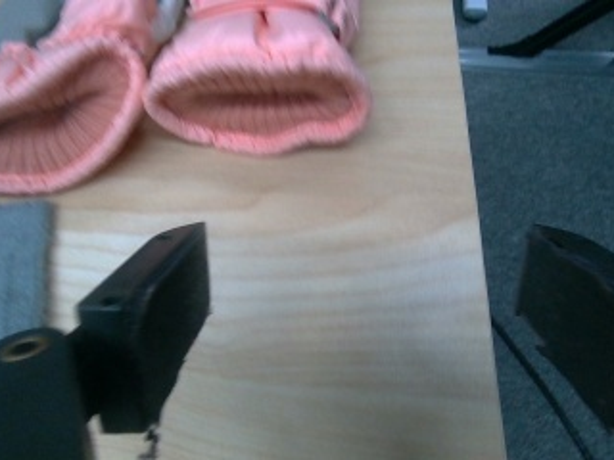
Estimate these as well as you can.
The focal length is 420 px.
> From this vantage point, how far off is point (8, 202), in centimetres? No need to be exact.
20
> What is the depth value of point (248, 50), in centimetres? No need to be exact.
16
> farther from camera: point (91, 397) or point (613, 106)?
point (613, 106)
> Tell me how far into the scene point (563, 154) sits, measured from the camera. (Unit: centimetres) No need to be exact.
89
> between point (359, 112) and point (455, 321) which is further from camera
point (359, 112)
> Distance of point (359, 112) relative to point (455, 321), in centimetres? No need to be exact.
9
